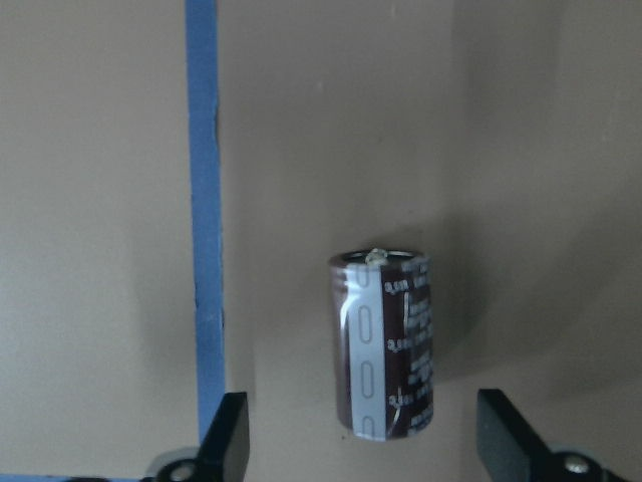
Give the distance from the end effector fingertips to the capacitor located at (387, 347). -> The fingertips are 4.4 cm from the capacitor located at (387, 347).
